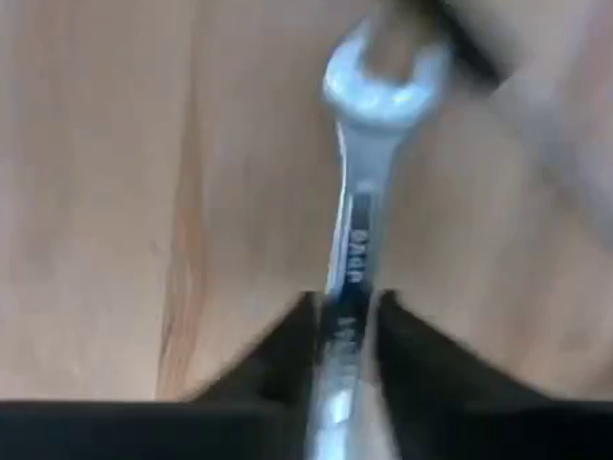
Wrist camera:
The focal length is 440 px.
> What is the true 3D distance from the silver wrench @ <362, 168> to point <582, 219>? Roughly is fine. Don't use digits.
seven centimetres
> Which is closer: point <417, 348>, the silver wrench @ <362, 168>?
point <417, 348>
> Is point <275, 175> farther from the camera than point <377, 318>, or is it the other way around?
point <275, 175>
